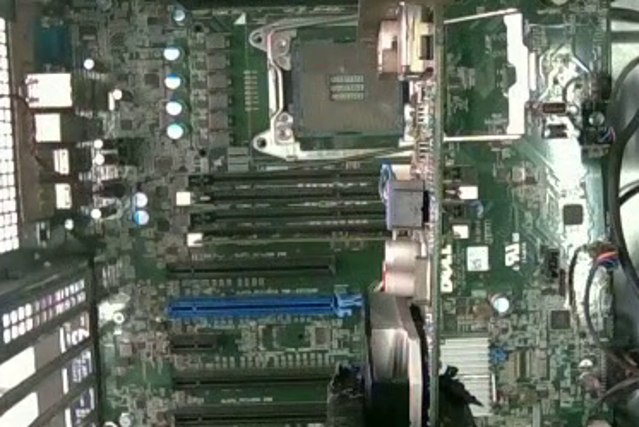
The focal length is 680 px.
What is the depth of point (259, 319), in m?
0.370
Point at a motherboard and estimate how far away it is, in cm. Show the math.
Location: (228, 144)
Edge pixels: (35, 204), (600, 182)
Span in the image = √((600 − 35)² + (204 − 182)²) = 565 px
Physical span ≈ 30.0 cm
Depth = focal length × physical span ÷ span in the image = 680 × 30.0 ÷ 565 = 36.1 cm
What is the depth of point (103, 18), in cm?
36.0
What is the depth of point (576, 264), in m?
0.369
